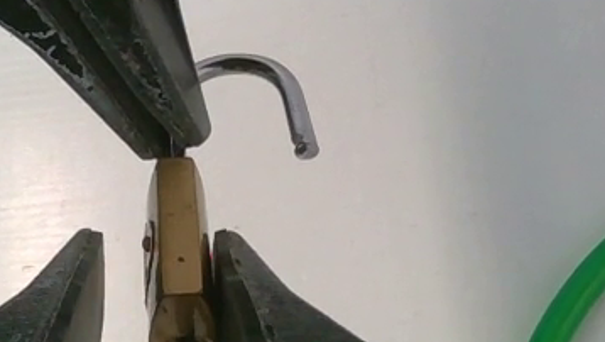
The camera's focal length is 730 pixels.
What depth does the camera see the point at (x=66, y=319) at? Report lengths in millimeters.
about 92 mm

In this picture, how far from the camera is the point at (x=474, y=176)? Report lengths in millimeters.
about 311 mm

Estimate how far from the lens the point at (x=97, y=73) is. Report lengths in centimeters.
about 12.3 cm

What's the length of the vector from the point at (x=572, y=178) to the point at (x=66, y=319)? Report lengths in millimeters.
about 255 mm

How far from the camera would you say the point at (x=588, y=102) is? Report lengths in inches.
about 12.5 in

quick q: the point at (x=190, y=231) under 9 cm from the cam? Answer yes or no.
no

